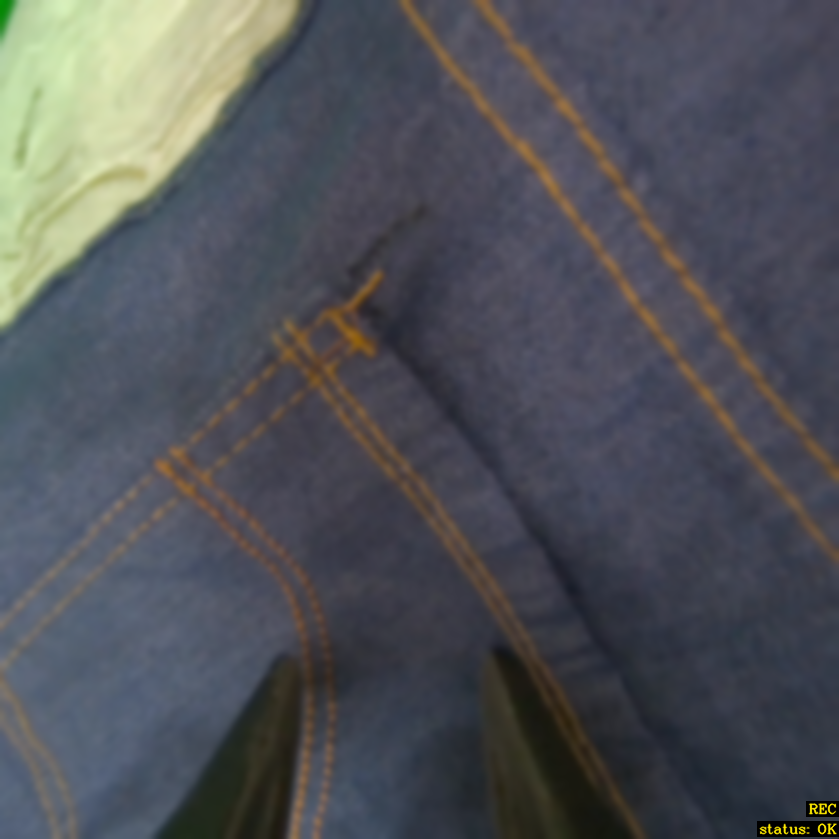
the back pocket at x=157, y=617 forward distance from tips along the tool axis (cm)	2.0
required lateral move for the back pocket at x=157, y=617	left
